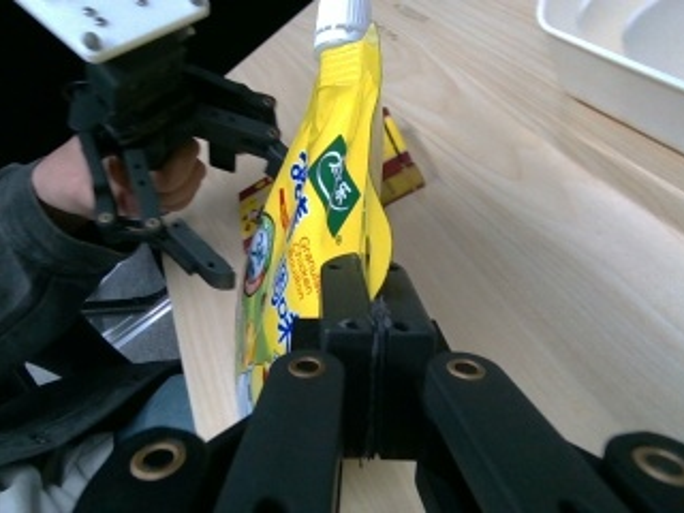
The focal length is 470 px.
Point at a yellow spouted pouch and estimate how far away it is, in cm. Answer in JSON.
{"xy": [323, 219], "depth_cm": 12.9}
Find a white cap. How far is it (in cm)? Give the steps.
Pixel: (340, 26)
Endpoints: (317, 27), (368, 27)
Span in pixels = 368 - 317 = 51 px
Real span: about 1.8 cm
Depth = focal length * real span / span in pixels = 470 * 1.8 / 51 = 16.6 cm
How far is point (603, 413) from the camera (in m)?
0.18
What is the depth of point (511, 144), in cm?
26.7
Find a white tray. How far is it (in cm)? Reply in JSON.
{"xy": [680, 95], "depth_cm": 18.1}
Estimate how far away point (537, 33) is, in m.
0.30
